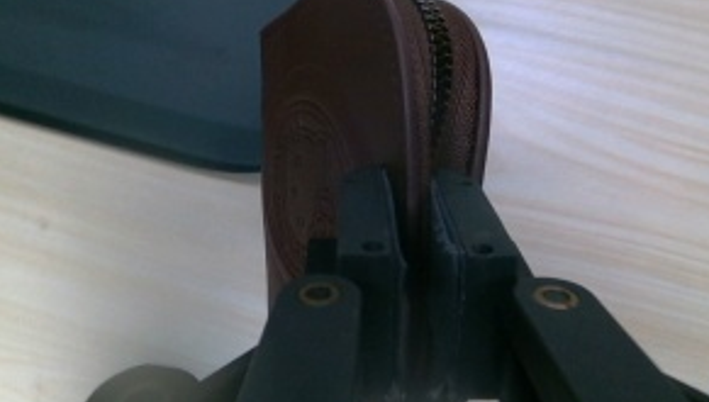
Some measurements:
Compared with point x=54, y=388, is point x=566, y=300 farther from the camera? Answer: No
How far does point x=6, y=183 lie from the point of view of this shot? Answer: Roughly 25.5 cm
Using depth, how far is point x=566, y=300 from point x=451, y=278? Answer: Roughly 1.6 cm
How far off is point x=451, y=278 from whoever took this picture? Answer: Roughly 8.1 cm
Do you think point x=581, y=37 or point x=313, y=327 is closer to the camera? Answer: Point x=313, y=327
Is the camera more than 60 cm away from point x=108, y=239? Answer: No
